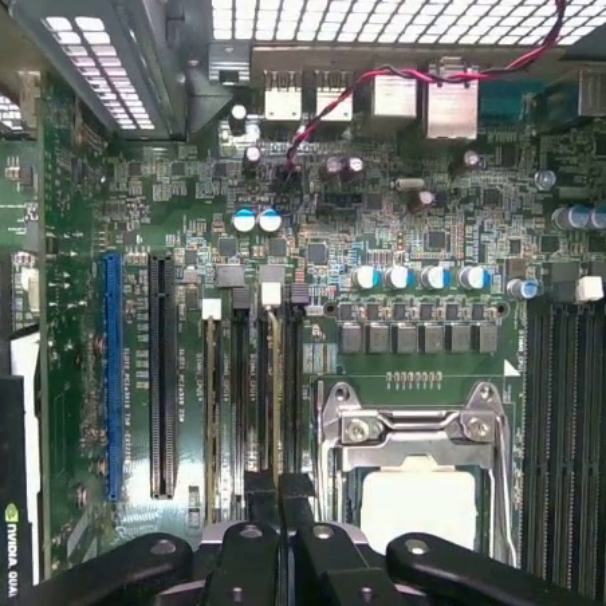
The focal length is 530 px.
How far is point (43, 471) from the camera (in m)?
0.133
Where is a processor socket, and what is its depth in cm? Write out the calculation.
Pixel: (418, 500)
Edge pixels: (317, 475), (511, 473)
Span in pixels = sqrt((511 - 317)**2 + (475 - 473)**2) = 194 px
Real span ~ 7.5 cm
Distance from the camera = focal length * real span / span in pixels = 530 * 7.5 / 194 = 20.5 cm
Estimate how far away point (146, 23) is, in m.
0.111
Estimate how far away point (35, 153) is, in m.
0.198
